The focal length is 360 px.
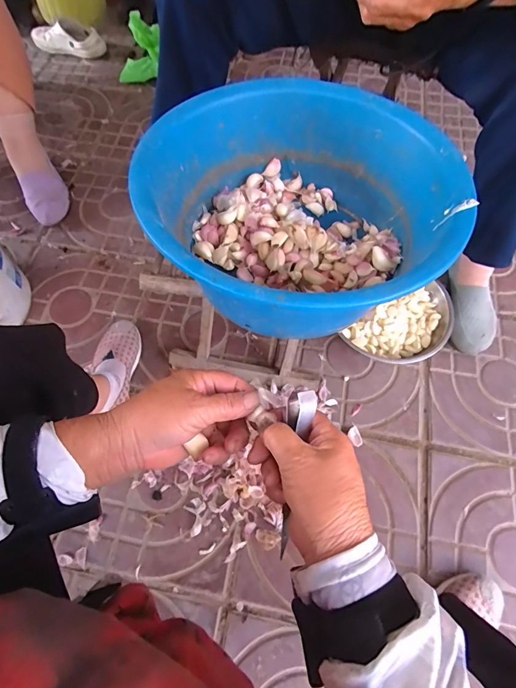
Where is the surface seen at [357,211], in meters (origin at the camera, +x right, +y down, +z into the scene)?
(0.147, -0.195, 0.525)

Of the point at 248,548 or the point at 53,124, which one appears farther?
the point at 53,124

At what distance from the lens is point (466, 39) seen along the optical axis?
0.557m

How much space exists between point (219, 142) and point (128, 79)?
0.881 metres

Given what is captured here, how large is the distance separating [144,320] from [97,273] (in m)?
0.172

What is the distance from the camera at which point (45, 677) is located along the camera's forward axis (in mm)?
186

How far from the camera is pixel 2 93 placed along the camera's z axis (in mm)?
687

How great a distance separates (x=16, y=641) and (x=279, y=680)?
50.5cm

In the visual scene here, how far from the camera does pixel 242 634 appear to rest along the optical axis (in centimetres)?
55.8

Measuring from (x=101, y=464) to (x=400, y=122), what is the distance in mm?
490

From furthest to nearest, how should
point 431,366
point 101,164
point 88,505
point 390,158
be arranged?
point 101,164, point 431,366, point 390,158, point 88,505

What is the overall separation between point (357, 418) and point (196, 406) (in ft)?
1.644

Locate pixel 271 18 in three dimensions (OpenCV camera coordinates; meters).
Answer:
(0.023, -0.572, 0.627)

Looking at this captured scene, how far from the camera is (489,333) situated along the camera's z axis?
0.723 meters

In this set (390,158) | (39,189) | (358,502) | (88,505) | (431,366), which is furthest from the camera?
(39,189)

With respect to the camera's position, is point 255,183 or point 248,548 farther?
point 248,548

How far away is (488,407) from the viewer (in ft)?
2.303

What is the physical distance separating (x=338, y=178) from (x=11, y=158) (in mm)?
815

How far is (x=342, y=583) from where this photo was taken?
0.207 metres

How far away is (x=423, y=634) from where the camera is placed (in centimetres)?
18.4

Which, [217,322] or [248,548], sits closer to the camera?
[248,548]

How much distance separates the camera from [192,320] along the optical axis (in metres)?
0.790

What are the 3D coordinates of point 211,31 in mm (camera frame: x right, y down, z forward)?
(-79, -524, 597)
